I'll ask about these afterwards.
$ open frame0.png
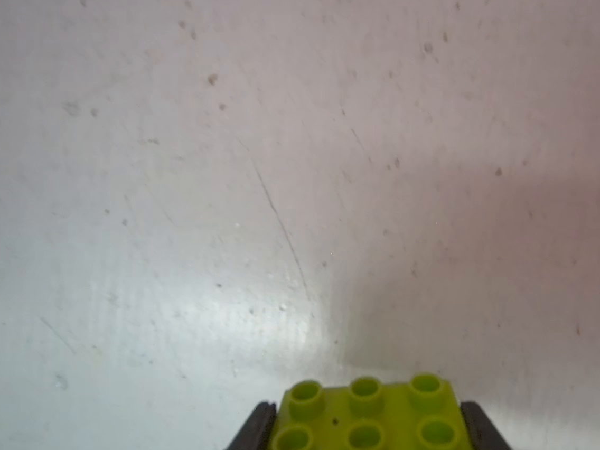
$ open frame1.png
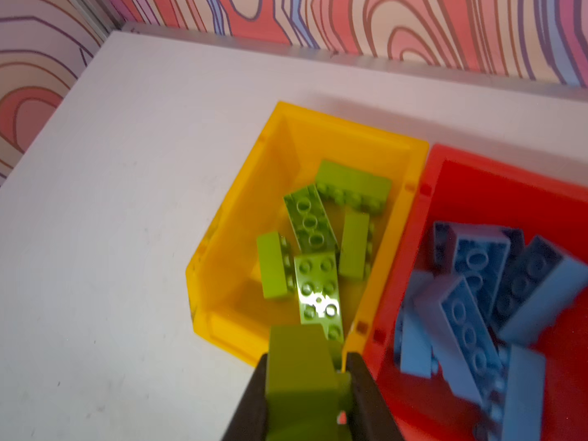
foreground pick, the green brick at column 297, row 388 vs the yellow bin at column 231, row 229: the green brick
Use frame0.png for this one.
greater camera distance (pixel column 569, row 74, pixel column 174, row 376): pixel column 174, row 376
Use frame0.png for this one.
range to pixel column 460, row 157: 4 inches
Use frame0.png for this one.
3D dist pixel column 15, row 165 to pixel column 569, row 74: 8 inches
